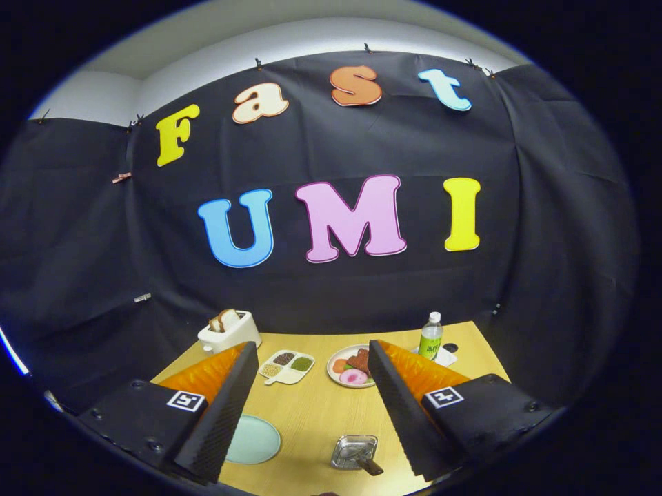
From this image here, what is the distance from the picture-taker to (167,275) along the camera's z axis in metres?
0.902

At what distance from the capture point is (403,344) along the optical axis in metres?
0.695

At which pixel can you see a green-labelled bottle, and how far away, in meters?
(431,336), 0.490 meters

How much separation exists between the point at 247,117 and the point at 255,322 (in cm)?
97.8

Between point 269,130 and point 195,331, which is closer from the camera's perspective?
point 269,130

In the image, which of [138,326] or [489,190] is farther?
[138,326]

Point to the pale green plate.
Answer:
[255, 439]

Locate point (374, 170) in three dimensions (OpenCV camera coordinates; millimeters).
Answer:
(151, -301, 716)

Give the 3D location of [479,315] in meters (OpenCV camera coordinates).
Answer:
(0.660, 0.329, 0.795)

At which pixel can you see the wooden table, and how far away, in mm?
(316,413), 417 mm

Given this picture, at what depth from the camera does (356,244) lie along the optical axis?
0.772 meters

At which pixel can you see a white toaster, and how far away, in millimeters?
[229,332], 637 millimeters

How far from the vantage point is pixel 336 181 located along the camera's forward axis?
0.735 m

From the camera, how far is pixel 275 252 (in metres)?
0.808

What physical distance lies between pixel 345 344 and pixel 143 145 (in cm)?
147.1

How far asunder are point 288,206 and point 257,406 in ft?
2.421

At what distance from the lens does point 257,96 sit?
2.221 ft

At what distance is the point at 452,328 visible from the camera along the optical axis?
71.5 centimetres

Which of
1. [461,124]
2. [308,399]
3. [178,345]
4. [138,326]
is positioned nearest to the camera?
[308,399]

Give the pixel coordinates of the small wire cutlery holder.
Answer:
[353, 451]

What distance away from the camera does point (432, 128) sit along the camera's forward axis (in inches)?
26.00

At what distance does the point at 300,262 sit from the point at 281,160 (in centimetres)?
43.1
